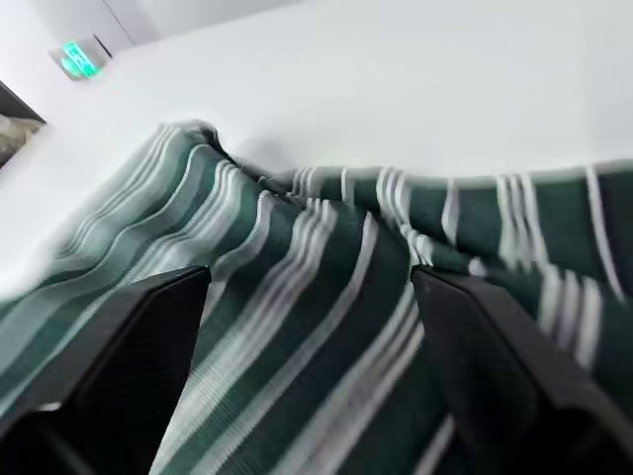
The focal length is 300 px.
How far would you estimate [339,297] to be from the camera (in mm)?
106

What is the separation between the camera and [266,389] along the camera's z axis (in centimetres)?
10.0

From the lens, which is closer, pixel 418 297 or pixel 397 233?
pixel 418 297

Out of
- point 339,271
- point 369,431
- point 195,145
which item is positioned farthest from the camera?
point 195,145

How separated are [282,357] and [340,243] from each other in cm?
4.7

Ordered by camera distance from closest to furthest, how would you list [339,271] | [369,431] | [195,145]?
[369,431] → [339,271] → [195,145]

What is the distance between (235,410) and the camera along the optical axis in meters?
0.099

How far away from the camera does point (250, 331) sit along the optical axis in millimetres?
110

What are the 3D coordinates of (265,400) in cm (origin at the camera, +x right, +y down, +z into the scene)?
(-1.6, 4.7, 9.8)

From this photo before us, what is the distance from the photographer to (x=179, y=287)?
8.0 centimetres

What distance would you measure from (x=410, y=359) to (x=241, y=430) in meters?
0.057

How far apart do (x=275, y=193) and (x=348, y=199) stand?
40 millimetres

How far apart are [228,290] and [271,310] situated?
0.076 feet

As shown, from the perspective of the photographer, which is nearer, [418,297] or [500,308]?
[500,308]

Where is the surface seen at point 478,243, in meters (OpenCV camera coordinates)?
(0.058, -0.004, 0.107)

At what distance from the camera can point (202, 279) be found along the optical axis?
0.089m

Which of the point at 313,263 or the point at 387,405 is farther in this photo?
the point at 313,263

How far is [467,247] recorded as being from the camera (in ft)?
0.357

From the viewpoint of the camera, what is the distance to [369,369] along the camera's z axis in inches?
3.57

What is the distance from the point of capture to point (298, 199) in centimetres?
14.7

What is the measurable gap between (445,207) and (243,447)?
0.108 meters

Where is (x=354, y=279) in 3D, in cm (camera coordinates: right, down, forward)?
(1.4, 0.9, 10.7)

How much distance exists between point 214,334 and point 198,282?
0.112 ft
